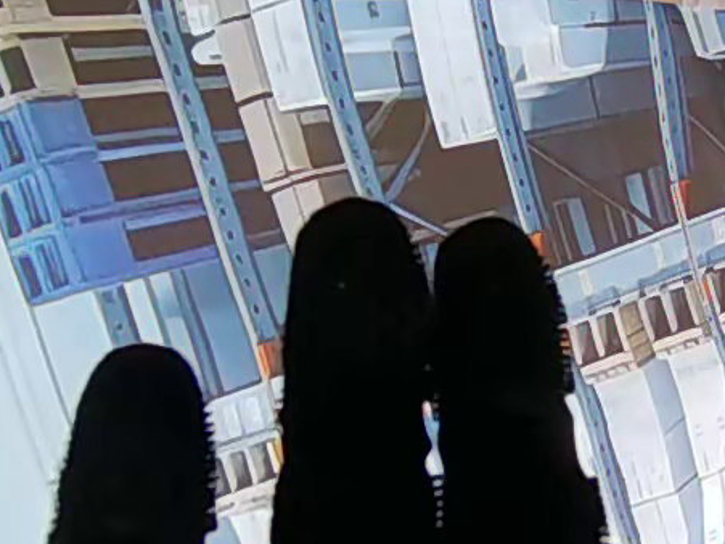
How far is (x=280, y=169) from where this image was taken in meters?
0.511

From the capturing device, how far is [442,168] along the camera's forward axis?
0.589 meters

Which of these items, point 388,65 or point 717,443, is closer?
point 388,65

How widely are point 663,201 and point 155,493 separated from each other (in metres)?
0.715

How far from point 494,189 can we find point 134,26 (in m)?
0.261

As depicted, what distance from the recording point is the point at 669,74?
0.795 m

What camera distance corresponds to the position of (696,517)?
2.382ft

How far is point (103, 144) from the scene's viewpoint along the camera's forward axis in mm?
451

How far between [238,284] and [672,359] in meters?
0.424

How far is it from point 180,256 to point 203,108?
0.081 m

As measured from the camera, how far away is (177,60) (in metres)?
0.481

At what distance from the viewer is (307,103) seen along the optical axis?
529 mm

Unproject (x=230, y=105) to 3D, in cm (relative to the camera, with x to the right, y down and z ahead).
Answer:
(-6.7, -8.9, 49.6)

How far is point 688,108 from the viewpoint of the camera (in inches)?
31.92

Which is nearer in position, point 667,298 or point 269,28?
point 269,28

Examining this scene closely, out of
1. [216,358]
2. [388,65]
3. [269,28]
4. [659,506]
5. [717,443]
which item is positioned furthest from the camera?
[717,443]

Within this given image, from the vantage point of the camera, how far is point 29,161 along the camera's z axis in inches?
16.91

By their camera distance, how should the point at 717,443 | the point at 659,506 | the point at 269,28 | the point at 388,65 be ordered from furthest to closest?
the point at 717,443 > the point at 659,506 > the point at 388,65 > the point at 269,28

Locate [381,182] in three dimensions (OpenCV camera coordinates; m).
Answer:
(0.015, -0.055, 0.555)

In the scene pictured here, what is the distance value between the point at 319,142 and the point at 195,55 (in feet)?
0.273

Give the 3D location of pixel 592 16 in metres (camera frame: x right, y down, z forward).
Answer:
(0.194, -0.214, 0.723)

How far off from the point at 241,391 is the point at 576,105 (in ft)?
1.231

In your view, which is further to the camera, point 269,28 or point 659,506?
point 659,506
